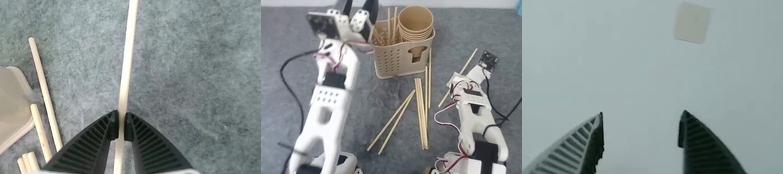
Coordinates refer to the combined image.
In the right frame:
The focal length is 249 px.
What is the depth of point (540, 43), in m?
0.366
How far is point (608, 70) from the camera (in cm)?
39.5
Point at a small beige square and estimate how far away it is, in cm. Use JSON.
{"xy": [691, 23], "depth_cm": 40.7}
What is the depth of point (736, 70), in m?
0.443
